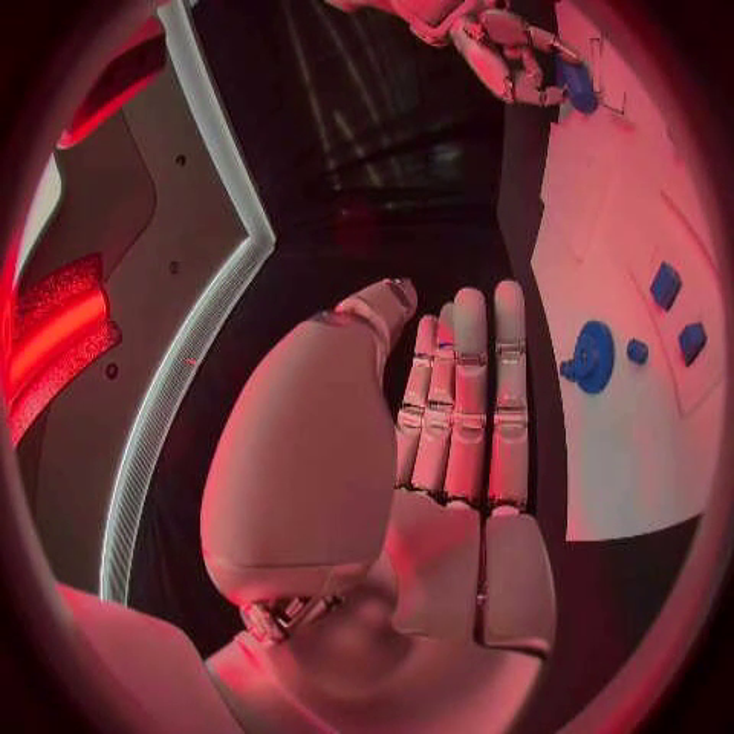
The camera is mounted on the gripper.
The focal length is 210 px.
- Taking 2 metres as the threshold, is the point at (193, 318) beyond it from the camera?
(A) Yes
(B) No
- (B)
